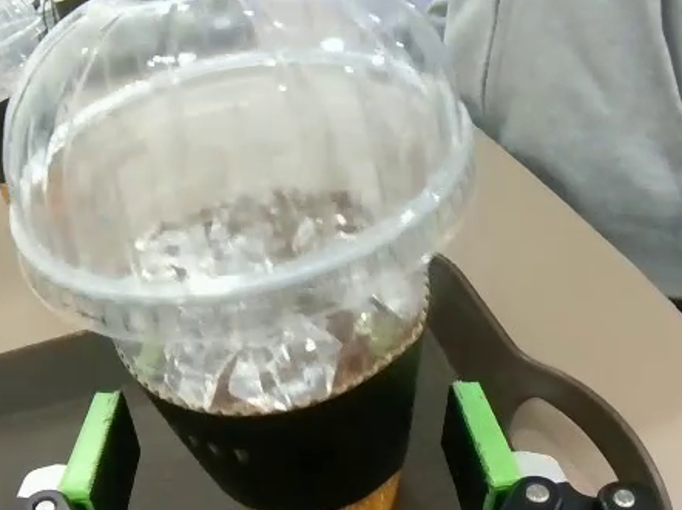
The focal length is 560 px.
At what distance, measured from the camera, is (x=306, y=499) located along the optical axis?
134 millimetres

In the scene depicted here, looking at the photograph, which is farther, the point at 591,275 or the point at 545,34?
the point at 545,34

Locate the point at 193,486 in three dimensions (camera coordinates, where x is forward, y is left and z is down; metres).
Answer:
(0.210, 0.060, 0.095)

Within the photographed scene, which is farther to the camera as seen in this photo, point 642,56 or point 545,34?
point 545,34

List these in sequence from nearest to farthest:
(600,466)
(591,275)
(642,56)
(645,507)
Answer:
(645,507) → (600,466) → (591,275) → (642,56)

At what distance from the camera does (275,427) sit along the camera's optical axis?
10.6 centimetres

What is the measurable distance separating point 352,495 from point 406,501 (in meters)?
0.066

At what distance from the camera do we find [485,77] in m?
0.426

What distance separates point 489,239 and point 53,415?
252 millimetres

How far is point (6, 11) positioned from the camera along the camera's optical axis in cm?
29.7

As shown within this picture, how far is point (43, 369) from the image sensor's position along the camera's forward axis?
245 mm

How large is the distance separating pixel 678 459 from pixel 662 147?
0.216 meters

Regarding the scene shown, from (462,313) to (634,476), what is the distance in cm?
10.5

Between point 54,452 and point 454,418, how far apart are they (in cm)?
19.7

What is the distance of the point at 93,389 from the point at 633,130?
358 millimetres

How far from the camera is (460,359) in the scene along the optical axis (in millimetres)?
236

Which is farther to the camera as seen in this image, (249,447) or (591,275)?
(591,275)

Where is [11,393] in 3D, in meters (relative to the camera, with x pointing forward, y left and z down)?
(0.244, 0.167, 0.072)

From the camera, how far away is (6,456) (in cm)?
22.5

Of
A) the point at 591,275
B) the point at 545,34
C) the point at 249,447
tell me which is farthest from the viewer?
the point at 545,34

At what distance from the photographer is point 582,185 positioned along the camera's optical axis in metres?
0.378

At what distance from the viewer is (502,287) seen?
0.913ft

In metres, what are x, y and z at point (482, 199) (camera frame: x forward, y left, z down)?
(0.339, -0.088, -0.034)
